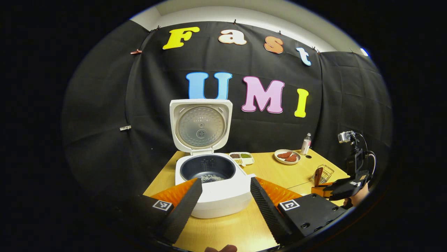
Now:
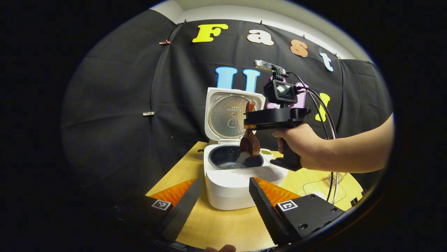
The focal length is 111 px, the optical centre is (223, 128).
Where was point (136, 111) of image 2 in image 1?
[113, 127]
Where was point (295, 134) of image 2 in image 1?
moved
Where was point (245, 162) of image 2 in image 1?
[222, 171]
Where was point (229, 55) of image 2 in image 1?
[200, 60]
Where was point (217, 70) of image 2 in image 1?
[188, 76]
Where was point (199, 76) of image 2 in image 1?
[170, 85]
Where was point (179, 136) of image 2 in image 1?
[158, 147]
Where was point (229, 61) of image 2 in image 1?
[199, 65]
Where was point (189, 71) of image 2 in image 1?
[160, 80]
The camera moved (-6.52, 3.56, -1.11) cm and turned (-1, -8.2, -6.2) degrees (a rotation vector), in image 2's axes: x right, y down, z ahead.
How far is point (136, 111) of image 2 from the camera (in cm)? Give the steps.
Same point in image 1: (113, 127)
Lens distortion: too large to triangulate
Depth ~ 62.3 cm
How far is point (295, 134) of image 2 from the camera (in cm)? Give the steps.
Same point in image 1: it moved, so can't triangulate
Depth ~ 18.2 cm
